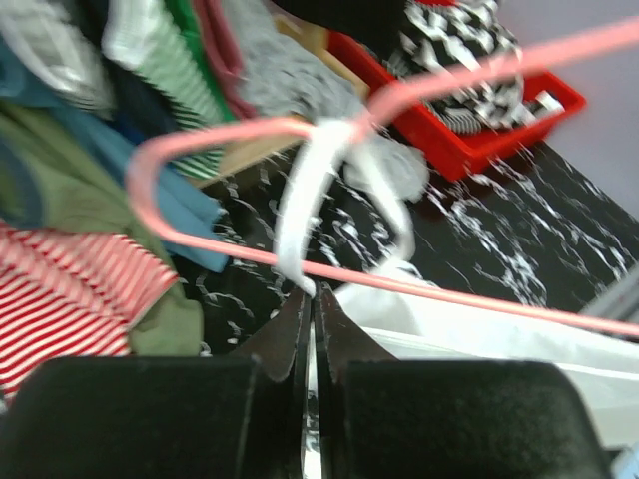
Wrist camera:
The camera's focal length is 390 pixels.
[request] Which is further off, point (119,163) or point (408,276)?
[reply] point (408,276)
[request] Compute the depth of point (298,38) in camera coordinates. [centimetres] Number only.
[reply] 62.8
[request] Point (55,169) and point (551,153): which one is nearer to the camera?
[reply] point (55,169)
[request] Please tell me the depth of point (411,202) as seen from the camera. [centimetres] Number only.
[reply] 56.6
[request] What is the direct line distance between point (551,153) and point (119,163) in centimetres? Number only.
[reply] 67.3
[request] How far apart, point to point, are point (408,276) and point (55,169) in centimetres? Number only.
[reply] 38.6
